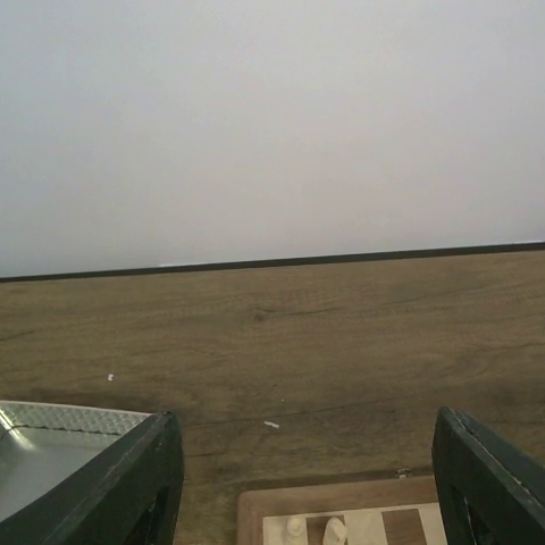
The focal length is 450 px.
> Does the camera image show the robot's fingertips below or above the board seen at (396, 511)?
Above
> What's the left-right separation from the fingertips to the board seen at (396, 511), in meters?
Right by 0.072m
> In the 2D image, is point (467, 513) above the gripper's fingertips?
No
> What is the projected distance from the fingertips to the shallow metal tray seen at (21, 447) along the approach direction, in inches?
About 9.3in
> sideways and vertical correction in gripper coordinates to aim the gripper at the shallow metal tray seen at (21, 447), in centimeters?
Left by 27.1cm, down by 25.1cm
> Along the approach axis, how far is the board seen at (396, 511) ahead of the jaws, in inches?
About 6.8in
